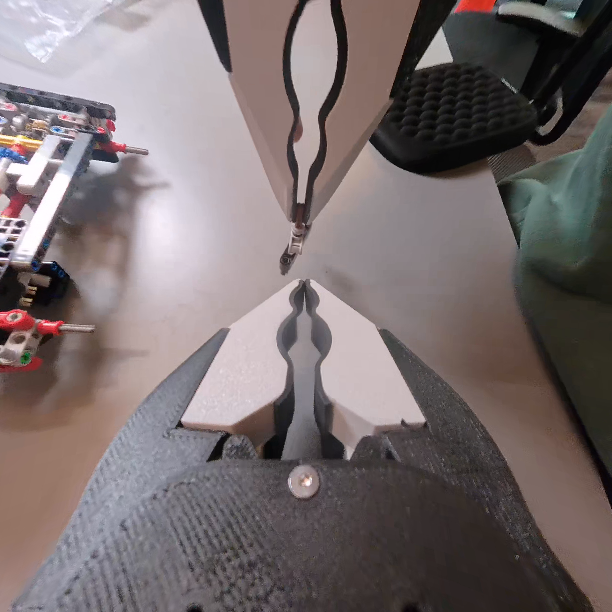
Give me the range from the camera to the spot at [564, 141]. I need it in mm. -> 1419
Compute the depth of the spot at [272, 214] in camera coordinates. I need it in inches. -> 8.4
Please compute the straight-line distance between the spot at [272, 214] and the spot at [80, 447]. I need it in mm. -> 196
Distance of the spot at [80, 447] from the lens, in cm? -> 14.2
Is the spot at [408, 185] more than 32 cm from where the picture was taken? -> no
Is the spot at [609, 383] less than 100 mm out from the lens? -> no
